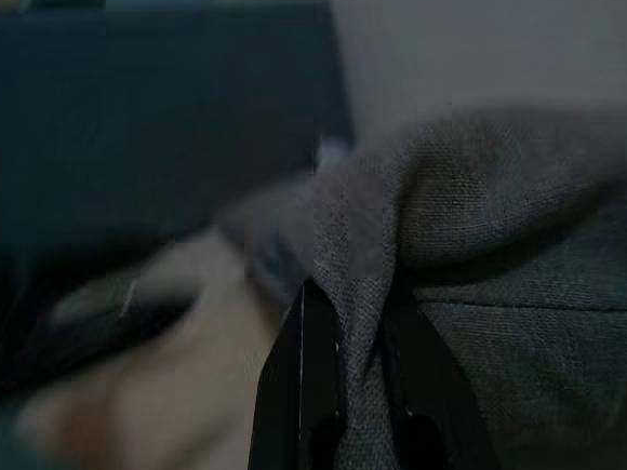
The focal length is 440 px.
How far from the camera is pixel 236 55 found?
86.8cm

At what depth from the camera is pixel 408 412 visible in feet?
0.223

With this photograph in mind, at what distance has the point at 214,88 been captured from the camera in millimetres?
854

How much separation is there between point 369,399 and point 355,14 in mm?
1012

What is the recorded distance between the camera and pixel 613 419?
0.294 ft

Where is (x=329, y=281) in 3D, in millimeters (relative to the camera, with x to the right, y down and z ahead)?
(3, 9, 86)

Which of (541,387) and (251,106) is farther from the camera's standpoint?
(251,106)

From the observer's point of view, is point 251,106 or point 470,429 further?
point 251,106

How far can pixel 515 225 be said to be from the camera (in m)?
0.097

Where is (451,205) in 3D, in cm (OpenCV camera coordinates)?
(3.0, -0.6, 9.6)

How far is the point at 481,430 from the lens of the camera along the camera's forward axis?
6.5 centimetres

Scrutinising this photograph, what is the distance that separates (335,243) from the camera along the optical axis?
0.089m

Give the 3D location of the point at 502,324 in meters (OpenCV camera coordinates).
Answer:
(0.040, 0.019, 0.095)

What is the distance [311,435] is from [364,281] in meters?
0.029

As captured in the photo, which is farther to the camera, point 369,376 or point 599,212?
point 599,212

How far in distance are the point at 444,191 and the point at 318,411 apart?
53 millimetres

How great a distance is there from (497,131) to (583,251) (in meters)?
0.034

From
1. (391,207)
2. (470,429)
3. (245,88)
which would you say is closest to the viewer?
(470,429)

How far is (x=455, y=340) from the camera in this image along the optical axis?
0.094 metres

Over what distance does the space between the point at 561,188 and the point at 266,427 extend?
8.1 cm

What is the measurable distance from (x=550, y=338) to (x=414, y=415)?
1.73 inches

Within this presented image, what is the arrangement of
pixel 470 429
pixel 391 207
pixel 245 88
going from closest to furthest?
1. pixel 470 429
2. pixel 391 207
3. pixel 245 88

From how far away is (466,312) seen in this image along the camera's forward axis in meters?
0.096
